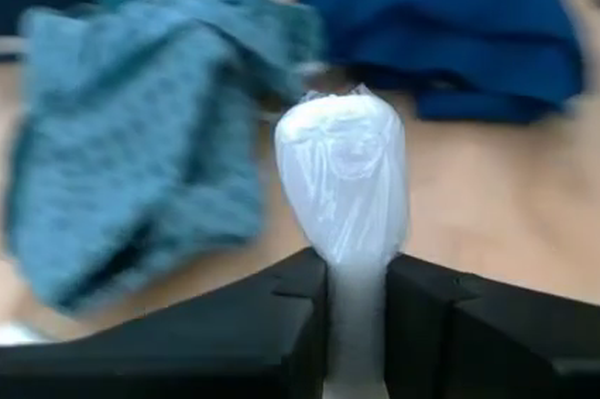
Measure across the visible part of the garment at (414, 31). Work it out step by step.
Real size: about 20.0 cm
Endpoints: (324, 21), (579, 50)
Size in the image = sqrt((579 - 324)^2 + (50 - 21)^2) = 257 px
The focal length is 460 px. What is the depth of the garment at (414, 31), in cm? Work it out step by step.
Distance = focal length * real size / size in the image = 460 * 20.0 / 257 = 35.8 cm
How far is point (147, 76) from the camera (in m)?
0.280
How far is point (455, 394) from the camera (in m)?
0.060
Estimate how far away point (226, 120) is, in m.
0.315
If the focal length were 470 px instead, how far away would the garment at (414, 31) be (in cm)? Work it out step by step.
Distance = focal length * real size / size in the image = 470 * 20.0 / 257 = 36.6 cm
